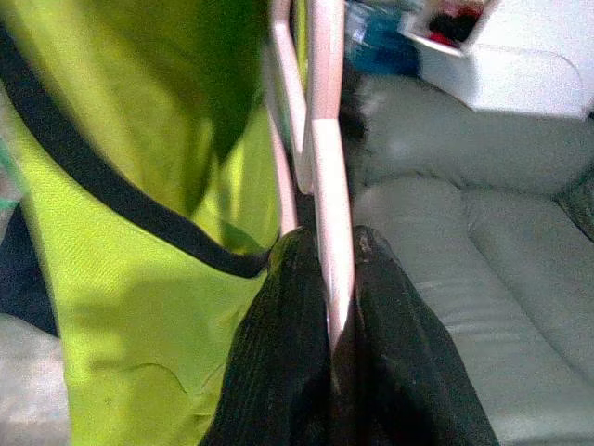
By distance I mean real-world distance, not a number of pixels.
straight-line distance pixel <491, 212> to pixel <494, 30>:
35.9 centimetres
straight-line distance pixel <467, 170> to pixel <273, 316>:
84.2 centimetres
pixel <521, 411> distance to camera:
45.4 centimetres
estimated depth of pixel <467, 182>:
82.1 centimetres
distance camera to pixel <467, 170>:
80.7 centimetres
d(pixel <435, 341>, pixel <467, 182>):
84.5 centimetres
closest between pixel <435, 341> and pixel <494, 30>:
pixel <435, 341>
